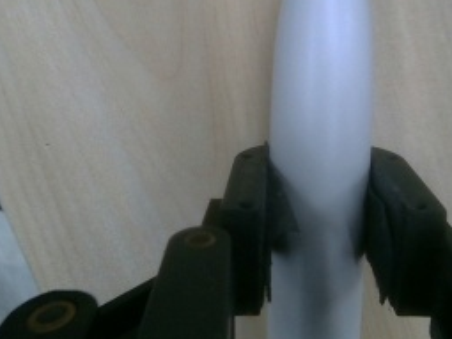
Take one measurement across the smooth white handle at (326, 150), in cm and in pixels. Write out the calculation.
Actual size ≈ 2.3 cm
Endpoints: (270, 150), (369, 151)
Apparent size = √((369 − 270)² + (151 − 150)²) = 99 px
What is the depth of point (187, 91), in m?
0.11
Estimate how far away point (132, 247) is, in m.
0.12
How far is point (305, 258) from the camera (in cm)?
8.7
